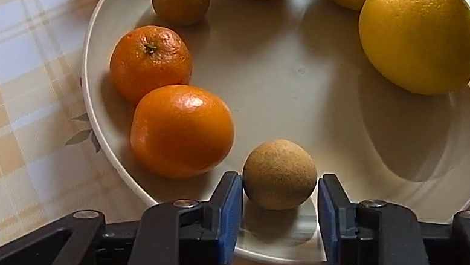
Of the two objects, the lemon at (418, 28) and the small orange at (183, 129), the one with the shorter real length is the small orange.
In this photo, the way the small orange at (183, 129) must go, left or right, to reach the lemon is right.
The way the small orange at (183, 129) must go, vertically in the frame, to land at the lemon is up.
